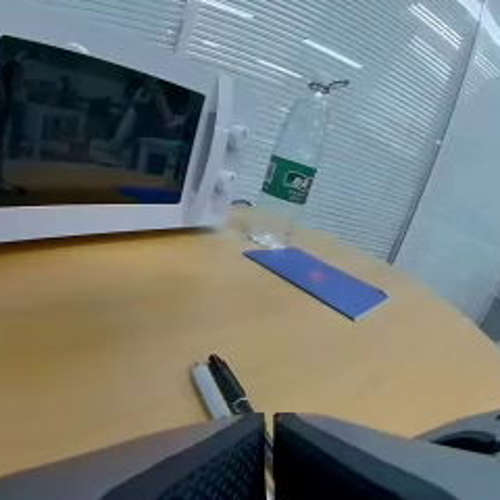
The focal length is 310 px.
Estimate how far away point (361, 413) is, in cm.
23.8
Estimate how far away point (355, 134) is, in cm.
107.4
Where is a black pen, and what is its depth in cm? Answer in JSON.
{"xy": [230, 390], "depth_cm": 21.4}
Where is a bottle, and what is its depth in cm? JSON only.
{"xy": [294, 157], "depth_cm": 52.5}
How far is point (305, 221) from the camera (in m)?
1.168
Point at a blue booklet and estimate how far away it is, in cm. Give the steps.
Position in the image: (319, 280)
Edges: (257, 250), (373, 308)
Size in pixels = √((373 - 257)² + (308 - 250)²) = 130 px
True size ≈ 21.0 cm
Depth = focal length × true size / size in pixels = 310 × 21.0 / 130 = 50.1 cm
